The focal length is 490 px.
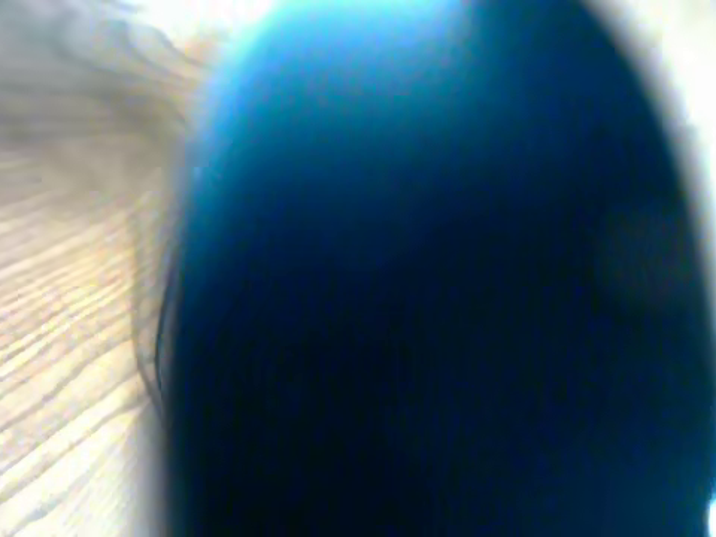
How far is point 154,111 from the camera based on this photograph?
477 millimetres

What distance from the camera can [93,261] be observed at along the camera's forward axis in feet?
1.15

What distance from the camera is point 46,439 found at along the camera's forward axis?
0.917 feet

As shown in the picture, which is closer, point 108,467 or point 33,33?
point 108,467

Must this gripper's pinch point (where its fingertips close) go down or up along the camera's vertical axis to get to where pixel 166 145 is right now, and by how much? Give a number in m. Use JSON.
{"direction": "up", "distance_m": 0.155}

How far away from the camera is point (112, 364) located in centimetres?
34.1

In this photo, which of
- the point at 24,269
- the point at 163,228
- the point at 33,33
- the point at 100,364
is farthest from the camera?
the point at 163,228

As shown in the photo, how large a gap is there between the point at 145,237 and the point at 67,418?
166 mm

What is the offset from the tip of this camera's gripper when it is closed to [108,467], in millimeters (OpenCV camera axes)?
(-162, 93, 219)

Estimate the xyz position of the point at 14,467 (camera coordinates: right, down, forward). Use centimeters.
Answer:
(-17.9, 10.4, 25.8)

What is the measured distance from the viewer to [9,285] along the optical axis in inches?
11.16

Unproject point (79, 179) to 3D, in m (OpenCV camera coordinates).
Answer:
(-0.202, -0.065, 0.360)

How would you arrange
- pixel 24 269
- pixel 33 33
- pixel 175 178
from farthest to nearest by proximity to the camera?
pixel 175 178
pixel 33 33
pixel 24 269

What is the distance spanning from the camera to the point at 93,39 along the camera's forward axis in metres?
0.42

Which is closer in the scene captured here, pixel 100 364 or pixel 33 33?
pixel 100 364

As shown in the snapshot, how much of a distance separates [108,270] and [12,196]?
8.1 cm

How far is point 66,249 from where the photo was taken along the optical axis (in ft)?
1.08

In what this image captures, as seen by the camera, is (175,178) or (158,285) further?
(175,178)

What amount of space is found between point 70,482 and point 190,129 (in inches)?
14.83

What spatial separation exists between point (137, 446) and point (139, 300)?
10.9 centimetres

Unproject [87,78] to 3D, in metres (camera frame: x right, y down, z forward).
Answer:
(-0.217, -0.153, 0.397)

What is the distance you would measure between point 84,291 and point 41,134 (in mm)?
111

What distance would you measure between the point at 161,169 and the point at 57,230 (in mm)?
153

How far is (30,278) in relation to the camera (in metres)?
0.30

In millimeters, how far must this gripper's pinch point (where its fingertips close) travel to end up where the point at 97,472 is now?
283

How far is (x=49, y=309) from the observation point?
30.5 centimetres
